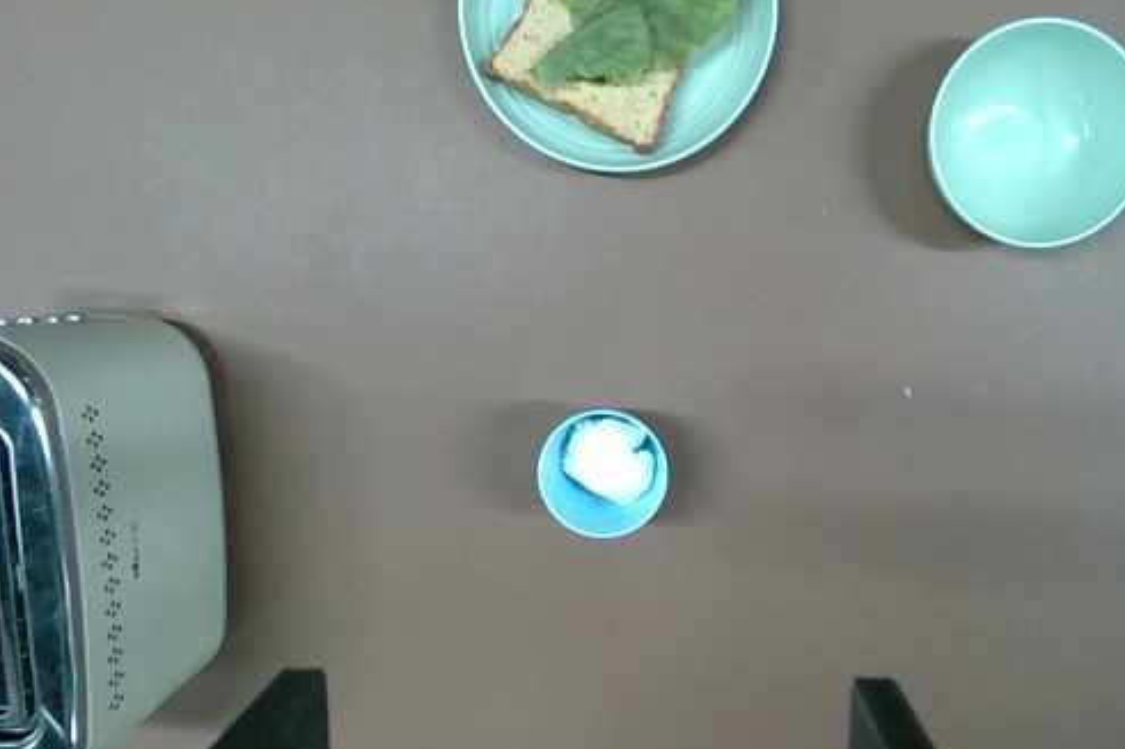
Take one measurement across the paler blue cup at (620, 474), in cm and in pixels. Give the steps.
Actual span ~ 8.2 cm
Endpoints: (537, 474), (667, 474)
Span in the image = 667 - 537 = 130 px
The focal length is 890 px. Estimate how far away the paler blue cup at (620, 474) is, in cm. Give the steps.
Distance = focal length * actual span / span in the image = 890 * 8.2 / 130 = 56.1 cm
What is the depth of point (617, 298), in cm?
59.4
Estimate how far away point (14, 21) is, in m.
0.57
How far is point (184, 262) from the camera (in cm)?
59.2
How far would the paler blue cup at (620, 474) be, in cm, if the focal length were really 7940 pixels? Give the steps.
Distance = focal length * actual span / span in the image = 7940 * 8.2 / 130 = 500.8 cm
